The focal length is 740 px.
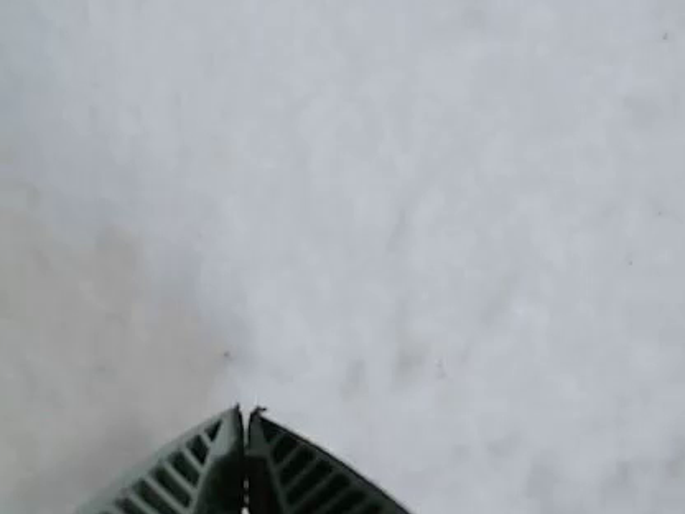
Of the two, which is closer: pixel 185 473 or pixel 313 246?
pixel 185 473

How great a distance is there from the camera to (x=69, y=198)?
0.137 meters

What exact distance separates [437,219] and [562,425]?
4.6 centimetres

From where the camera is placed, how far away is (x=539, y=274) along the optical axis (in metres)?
0.144

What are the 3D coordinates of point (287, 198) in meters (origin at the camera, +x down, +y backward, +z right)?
(-0.011, -0.141, -0.010)

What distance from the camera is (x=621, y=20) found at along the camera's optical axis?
0.149 meters

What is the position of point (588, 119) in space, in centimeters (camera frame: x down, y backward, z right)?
(-2.6, -14.7, 4.6)

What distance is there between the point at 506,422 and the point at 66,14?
113mm

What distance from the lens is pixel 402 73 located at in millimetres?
145

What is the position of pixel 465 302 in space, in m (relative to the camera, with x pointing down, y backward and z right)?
(0.009, -0.143, 0.023)

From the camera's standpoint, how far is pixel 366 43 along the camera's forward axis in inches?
5.69

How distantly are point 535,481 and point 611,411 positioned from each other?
0.065ft

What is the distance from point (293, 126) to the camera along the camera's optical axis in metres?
0.142

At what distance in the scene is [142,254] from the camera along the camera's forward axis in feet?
0.452

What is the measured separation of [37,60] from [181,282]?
5.0 cm

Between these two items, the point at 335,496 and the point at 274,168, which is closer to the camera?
the point at 335,496

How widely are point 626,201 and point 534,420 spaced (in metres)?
0.045

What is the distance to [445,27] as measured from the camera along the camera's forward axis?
0.479 feet

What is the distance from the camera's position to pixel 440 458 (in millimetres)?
140
